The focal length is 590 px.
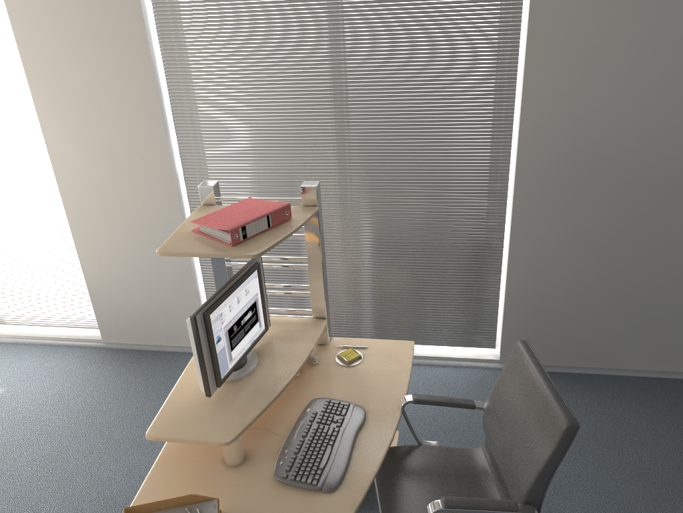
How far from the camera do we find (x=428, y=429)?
11.1ft

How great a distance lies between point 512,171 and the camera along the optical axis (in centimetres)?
339

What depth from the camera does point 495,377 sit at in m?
3.77

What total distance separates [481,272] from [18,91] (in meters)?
3.09

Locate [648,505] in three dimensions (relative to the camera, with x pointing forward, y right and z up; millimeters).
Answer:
(2861, 1486, -1202)

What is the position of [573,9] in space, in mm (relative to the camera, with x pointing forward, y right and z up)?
(2844, 1117, 1185)

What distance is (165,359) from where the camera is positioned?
13.5 feet

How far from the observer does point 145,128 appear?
3475 mm

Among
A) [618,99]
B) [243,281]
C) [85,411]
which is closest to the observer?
[243,281]

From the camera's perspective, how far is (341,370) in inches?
108

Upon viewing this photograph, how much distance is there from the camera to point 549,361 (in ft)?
12.4

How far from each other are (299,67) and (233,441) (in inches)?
79.9

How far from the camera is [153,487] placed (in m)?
2.19

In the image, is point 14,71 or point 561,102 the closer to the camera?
point 561,102

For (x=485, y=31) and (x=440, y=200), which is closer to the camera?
(x=485, y=31)

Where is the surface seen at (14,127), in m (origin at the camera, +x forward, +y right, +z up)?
(3.69, -2.04, 0.80)

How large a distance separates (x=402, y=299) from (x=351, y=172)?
91 cm

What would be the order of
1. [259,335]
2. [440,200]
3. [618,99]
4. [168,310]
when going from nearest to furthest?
[259,335] < [618,99] < [440,200] < [168,310]

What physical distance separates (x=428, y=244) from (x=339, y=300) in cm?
71

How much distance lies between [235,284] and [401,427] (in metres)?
1.57

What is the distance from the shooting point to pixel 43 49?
3348mm

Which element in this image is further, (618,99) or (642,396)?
(642,396)

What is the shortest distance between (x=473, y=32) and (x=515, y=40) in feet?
0.72
